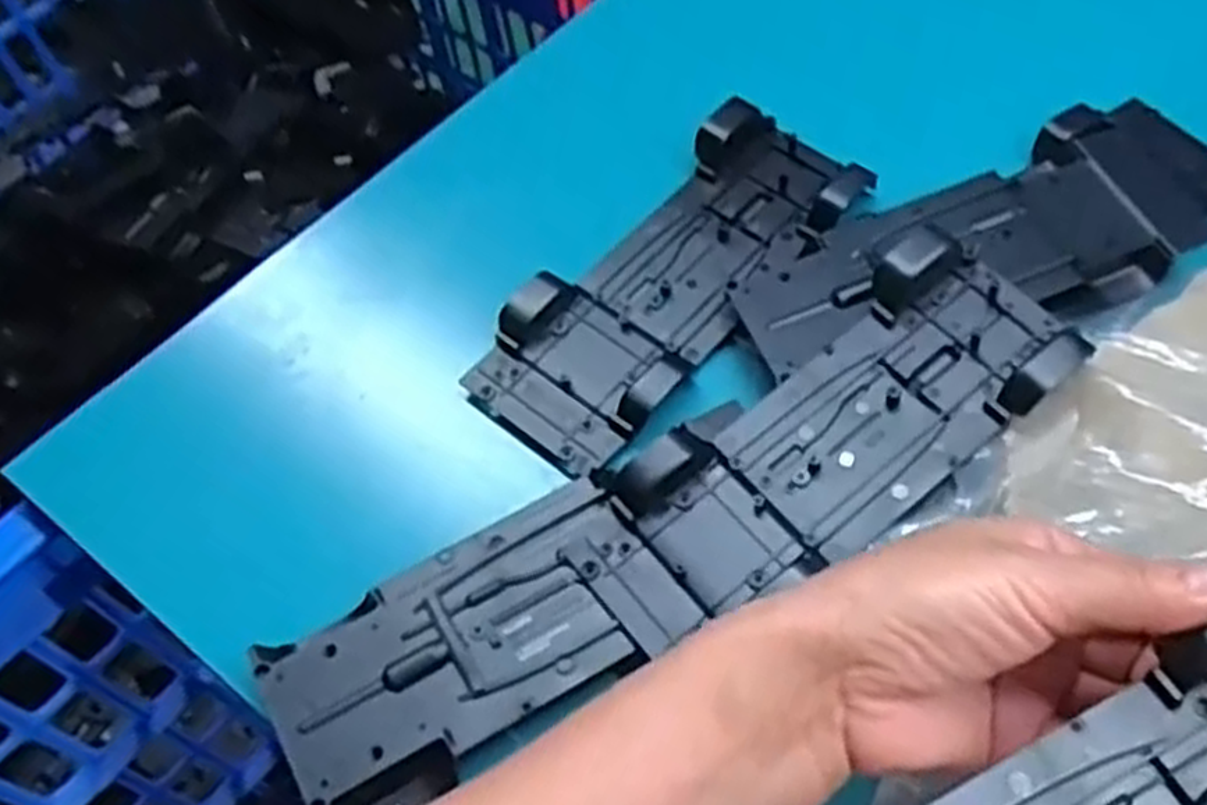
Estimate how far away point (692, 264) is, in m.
0.440
